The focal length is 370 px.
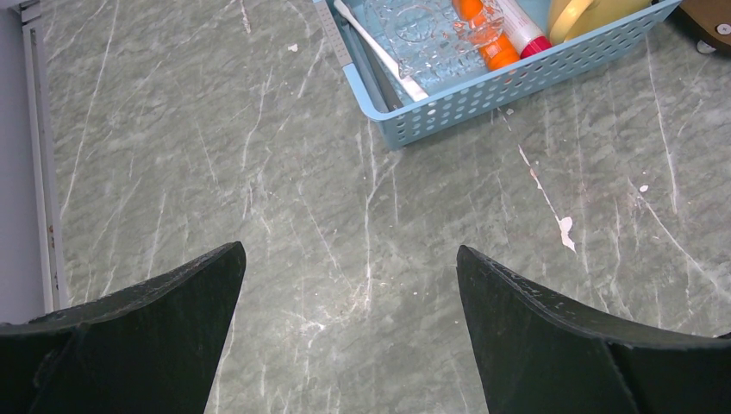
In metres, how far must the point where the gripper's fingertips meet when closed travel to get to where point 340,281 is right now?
0.220

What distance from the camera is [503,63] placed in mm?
371

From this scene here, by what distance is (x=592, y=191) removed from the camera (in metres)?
0.350

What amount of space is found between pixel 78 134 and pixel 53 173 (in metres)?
0.055

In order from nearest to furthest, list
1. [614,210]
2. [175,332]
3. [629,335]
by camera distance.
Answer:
1. [629,335]
2. [175,332]
3. [614,210]

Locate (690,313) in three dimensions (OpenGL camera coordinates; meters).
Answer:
(0.277, -0.088, -0.312)

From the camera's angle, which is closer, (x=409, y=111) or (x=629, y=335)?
(x=629, y=335)

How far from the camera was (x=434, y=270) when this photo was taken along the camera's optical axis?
0.352m

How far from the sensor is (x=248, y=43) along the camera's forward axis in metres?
0.456

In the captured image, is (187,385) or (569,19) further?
(569,19)

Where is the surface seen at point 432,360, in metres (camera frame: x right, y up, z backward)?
(0.061, -0.136, -0.332)

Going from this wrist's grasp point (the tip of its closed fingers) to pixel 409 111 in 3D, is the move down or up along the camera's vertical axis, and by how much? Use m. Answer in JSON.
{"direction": "up", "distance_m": 0.101}

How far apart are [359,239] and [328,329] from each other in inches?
3.60

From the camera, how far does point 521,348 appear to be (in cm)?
8.9

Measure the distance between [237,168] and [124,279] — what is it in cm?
16.9

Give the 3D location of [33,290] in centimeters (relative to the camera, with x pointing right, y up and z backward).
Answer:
(-38.6, -9.4, -42.8)

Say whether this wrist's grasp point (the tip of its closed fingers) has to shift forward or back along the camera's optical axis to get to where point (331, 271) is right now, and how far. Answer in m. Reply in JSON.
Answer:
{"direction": "forward", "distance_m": 0.217}

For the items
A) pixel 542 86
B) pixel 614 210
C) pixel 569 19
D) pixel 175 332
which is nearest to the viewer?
pixel 175 332

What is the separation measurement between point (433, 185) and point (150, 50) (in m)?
0.403

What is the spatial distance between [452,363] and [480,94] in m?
0.242

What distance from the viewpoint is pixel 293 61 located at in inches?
17.24

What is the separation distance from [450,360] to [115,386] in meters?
0.302

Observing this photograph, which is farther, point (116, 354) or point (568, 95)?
point (568, 95)

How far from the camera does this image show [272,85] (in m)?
0.433

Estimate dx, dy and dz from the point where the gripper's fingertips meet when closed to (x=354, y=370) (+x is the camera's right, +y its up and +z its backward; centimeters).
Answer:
(-0.3, -13.0, -19.0)

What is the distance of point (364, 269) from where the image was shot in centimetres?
36.2

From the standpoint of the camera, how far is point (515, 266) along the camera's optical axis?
0.342 metres
